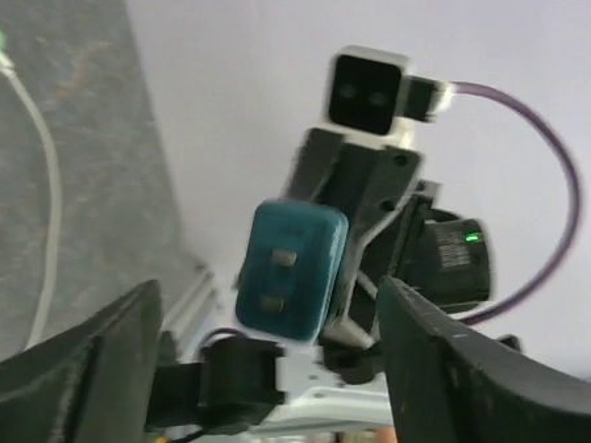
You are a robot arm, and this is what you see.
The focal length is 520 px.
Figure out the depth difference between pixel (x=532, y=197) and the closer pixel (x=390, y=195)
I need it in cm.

Around 49.6 cm.

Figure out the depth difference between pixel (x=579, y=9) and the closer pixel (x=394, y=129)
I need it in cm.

Around 37.7 cm.

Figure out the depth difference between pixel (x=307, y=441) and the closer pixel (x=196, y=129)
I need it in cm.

Around 41.4 cm.

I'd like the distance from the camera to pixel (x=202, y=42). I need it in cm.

Around 73.0 cm.

